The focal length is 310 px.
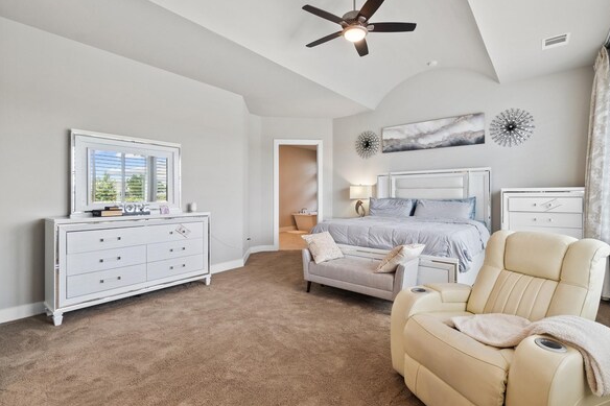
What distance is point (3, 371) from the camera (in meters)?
2.18

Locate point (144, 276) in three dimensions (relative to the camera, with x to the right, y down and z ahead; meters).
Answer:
(-1.77, 0.81, 3.48)

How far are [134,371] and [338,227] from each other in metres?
2.60

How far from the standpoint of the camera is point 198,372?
2.13 metres

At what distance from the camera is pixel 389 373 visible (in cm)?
204

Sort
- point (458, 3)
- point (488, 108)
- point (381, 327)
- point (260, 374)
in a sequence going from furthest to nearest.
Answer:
point (488, 108)
point (458, 3)
point (381, 327)
point (260, 374)

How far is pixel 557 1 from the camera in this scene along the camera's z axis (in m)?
2.60

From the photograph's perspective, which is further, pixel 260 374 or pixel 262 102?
pixel 262 102

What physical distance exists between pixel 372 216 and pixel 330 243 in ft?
4.62

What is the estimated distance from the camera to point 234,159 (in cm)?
502

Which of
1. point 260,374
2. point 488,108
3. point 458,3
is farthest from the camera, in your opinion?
point 488,108

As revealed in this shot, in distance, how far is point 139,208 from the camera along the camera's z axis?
3.79 m

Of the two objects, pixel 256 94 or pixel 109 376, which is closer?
pixel 109 376

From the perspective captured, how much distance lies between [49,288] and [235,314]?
1.74 m

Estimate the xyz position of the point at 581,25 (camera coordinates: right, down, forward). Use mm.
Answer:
(2788, -1792, 2933)

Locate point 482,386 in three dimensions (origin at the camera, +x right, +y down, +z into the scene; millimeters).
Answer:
(761, 788, 1300)

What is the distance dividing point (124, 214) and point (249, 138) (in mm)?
3077

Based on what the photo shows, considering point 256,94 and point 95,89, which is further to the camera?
point 256,94

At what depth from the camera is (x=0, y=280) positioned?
297 cm

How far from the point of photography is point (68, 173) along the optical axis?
3346 millimetres

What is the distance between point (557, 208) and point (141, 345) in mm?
4768

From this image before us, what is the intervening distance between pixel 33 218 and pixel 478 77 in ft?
20.0

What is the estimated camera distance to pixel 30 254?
3131 millimetres
